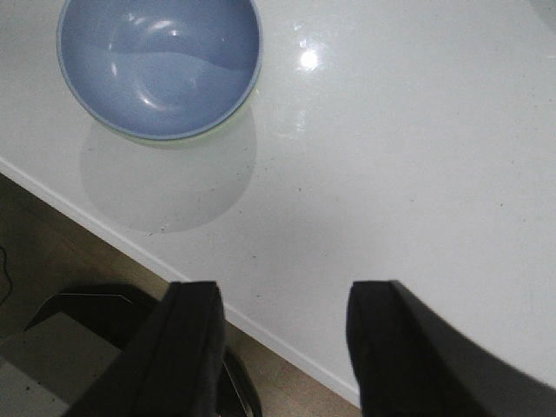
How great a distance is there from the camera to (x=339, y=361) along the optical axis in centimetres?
30.8

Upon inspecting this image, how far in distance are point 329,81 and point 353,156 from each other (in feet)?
0.23

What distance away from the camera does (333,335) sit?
313 millimetres

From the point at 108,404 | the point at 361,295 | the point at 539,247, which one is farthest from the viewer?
the point at 539,247

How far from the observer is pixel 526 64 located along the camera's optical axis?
37.1 cm

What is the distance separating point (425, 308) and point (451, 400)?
0.03 m

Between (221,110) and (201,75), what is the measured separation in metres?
0.04

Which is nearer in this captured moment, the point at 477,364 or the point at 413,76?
the point at 477,364

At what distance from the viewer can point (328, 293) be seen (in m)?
0.32

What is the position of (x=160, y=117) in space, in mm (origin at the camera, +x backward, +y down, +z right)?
(-333, -63, -89)

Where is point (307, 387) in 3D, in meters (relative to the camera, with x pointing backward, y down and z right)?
(-1.045, 0.460, 0.080)

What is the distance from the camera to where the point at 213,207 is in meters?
0.34

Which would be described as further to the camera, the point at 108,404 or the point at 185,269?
the point at 185,269

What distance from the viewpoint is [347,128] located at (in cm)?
35.4

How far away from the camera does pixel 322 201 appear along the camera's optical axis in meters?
0.34

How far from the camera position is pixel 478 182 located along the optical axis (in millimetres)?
343

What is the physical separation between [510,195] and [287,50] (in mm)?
217

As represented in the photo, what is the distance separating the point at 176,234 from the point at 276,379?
0.83 metres

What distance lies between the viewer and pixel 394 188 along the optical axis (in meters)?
0.34

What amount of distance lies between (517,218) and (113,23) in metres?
0.34

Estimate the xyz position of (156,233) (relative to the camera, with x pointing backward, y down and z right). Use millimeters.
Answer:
(-330, 27, -91)

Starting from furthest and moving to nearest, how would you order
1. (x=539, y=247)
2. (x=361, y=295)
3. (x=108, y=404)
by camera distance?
(x=539, y=247)
(x=361, y=295)
(x=108, y=404)

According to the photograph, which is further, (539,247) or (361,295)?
(539,247)
